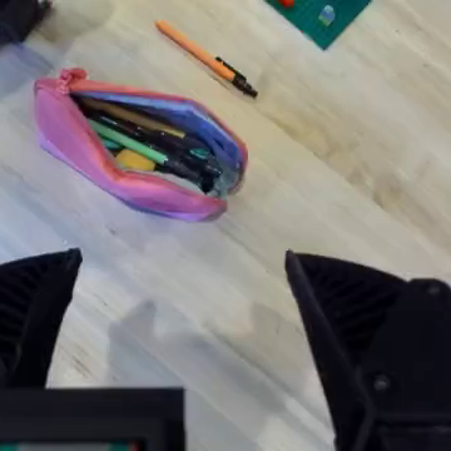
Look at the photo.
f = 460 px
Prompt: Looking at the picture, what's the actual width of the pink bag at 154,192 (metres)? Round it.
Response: 0.10 metres

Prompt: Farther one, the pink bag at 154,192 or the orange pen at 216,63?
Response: the orange pen

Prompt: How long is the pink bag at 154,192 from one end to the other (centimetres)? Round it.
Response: 22 centimetres

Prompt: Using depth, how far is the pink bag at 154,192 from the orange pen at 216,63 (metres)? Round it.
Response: 0.20 metres

